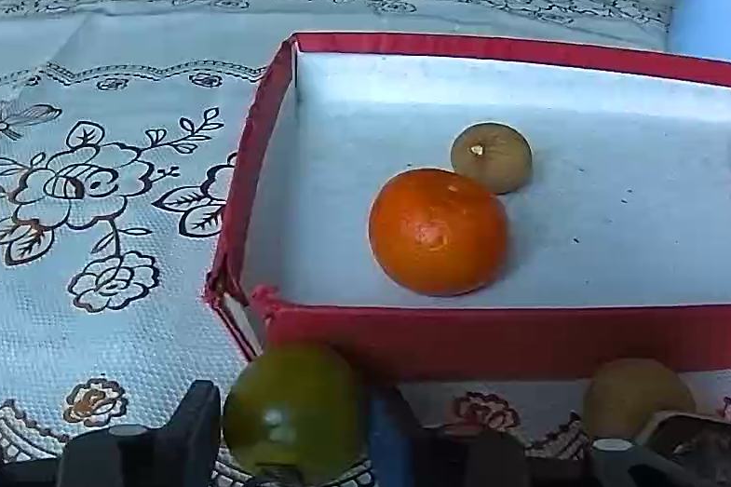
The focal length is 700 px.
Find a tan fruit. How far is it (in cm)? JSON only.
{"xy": [636, 399], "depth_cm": 15.4}
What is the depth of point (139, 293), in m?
0.224
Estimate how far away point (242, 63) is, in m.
0.395
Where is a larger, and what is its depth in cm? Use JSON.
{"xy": [438, 231], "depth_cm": 20.3}
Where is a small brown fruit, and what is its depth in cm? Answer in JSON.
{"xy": [492, 158], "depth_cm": 25.9}
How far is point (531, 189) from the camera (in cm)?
27.5
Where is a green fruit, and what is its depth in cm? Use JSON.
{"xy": [291, 412], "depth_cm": 14.2}
